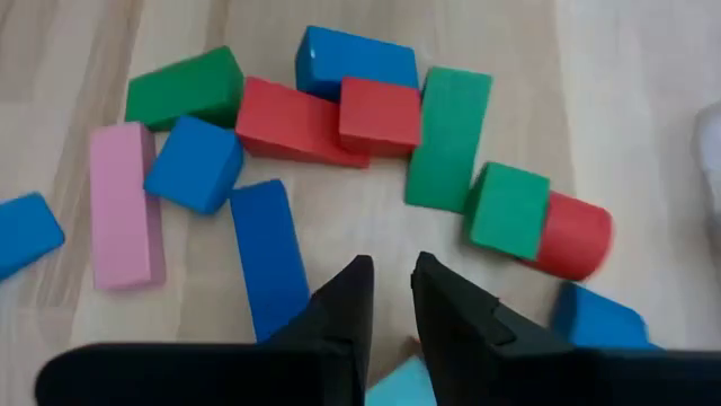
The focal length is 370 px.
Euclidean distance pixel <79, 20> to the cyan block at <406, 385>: 25 centimetres
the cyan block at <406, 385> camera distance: 14 centimetres
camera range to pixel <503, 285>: 17 centimetres
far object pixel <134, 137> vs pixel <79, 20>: pixel <79, 20>
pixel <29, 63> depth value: 19 centimetres
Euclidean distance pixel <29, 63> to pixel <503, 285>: 27 centimetres
